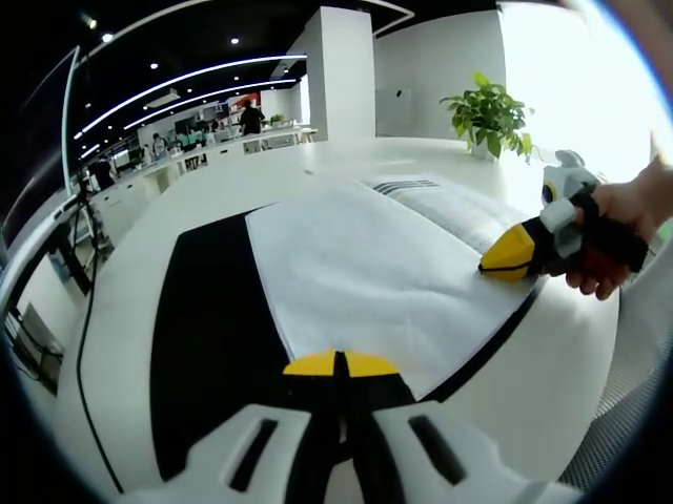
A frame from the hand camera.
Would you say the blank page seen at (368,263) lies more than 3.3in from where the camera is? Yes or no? yes
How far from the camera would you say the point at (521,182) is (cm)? 45.4cm
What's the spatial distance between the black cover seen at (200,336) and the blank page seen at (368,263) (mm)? 150mm
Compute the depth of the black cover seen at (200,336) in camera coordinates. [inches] 5.2in
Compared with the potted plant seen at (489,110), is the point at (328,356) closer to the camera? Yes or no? yes
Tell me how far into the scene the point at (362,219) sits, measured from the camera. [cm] 25.2cm
